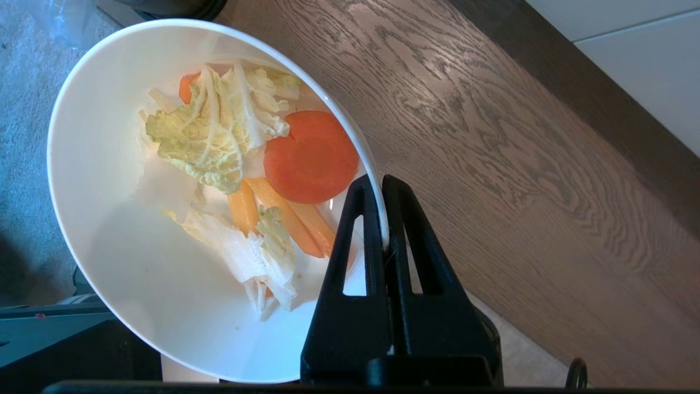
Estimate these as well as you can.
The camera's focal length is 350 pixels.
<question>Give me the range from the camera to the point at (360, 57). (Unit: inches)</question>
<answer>Around 27.8 in</answer>
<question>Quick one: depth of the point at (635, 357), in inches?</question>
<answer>Around 33.9 in</answer>
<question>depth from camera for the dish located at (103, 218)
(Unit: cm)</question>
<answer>Around 13.9 cm</answer>
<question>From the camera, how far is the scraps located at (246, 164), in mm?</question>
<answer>Around 131 mm</answer>
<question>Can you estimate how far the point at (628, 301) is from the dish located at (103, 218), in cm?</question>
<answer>Around 104.3 cm</answer>
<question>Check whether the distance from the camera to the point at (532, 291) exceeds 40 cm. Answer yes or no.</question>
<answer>Yes</answer>
